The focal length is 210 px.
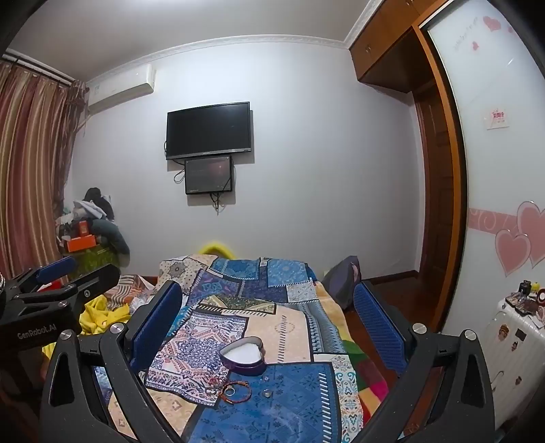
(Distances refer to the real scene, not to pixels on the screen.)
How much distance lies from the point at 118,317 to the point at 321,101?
206.7 centimetres

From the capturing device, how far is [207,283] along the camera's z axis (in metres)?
0.866

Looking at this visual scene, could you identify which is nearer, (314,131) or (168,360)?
(168,360)

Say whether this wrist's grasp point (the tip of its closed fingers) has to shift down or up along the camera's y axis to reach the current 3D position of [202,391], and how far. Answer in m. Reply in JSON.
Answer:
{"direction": "down", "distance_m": 0.271}

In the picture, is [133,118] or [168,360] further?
[133,118]

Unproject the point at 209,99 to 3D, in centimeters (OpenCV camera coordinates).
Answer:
(-49.3, -110.9, 157.1)

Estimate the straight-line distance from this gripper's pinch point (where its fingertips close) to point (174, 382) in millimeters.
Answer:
345

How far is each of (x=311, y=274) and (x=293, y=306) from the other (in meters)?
0.271

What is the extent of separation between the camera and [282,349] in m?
0.421

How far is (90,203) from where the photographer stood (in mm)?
1435

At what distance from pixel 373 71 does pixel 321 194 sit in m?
1.285

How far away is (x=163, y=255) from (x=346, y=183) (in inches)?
69.57

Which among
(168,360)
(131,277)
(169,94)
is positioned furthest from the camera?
(169,94)

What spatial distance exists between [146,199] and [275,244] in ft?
4.042

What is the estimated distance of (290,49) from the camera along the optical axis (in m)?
1.507

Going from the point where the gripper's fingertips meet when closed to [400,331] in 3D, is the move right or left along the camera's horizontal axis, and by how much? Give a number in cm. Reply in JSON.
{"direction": "right", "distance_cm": 5.8}

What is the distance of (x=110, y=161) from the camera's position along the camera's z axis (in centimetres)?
160.6

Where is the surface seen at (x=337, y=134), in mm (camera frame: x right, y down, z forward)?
(631, -797, 1653)

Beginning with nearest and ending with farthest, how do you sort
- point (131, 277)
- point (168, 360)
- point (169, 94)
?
point (168, 360) < point (131, 277) < point (169, 94)

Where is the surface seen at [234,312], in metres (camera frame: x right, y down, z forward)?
(-0.093, 0.259, 0.585)

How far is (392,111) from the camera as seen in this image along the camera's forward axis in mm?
1624

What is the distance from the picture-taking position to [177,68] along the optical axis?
149.8 cm

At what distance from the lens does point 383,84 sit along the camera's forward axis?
1.527m

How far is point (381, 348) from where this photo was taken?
79 mm

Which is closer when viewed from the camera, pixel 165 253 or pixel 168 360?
pixel 168 360

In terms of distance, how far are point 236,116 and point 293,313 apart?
5.011ft

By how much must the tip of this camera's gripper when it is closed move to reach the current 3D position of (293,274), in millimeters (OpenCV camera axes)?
(131, 199, 860)
